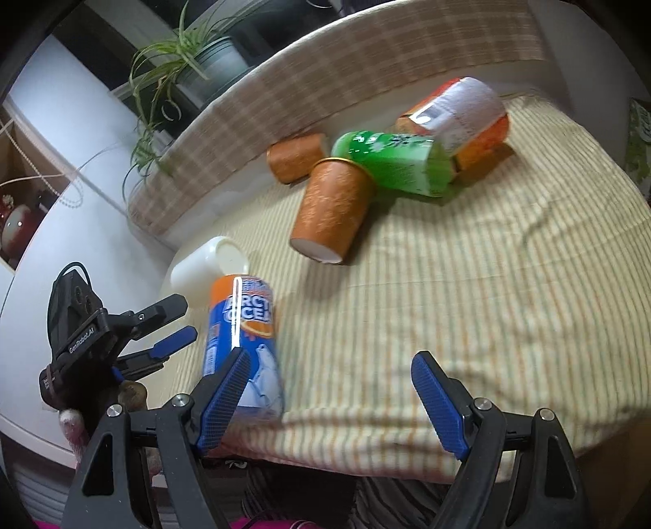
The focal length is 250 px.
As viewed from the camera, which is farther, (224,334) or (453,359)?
(224,334)

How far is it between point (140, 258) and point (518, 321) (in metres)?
0.74

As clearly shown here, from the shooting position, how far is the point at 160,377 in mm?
325

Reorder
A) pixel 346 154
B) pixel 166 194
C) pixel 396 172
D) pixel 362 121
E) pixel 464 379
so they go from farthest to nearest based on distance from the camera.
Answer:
pixel 166 194
pixel 362 121
pixel 346 154
pixel 396 172
pixel 464 379

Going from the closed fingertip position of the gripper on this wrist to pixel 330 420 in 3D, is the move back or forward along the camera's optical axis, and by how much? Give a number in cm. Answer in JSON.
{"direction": "forward", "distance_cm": 3.0}

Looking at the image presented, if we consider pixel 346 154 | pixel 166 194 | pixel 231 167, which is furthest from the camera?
pixel 166 194

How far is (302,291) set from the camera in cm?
24.5

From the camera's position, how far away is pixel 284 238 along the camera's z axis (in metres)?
0.31

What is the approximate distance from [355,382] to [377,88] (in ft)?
1.19

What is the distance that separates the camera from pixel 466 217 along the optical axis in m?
0.18

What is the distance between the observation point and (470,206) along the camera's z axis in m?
0.19

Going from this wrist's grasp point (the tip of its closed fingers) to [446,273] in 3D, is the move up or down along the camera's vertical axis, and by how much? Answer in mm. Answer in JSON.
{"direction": "up", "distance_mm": 44}

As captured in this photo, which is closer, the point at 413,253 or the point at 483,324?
the point at 483,324

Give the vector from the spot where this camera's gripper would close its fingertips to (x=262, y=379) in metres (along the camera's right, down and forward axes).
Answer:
(-0.049, 0.034, 0.040)

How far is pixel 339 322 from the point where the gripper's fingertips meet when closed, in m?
0.08

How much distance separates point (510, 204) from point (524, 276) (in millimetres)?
70

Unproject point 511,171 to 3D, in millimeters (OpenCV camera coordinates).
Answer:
(175, -106, 173)

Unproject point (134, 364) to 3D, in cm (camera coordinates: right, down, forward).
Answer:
(-19.3, 8.2, 18.5)

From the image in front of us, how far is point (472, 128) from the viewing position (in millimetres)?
156

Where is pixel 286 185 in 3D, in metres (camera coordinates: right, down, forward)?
(-0.069, -0.162, 0.392)

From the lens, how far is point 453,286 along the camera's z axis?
166 mm

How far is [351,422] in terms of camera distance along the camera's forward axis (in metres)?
0.15

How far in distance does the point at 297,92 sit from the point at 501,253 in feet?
1.09

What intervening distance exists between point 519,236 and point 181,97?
1276mm

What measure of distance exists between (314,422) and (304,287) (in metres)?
0.13

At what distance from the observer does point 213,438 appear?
66mm

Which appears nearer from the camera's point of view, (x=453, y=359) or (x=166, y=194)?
(x=453, y=359)
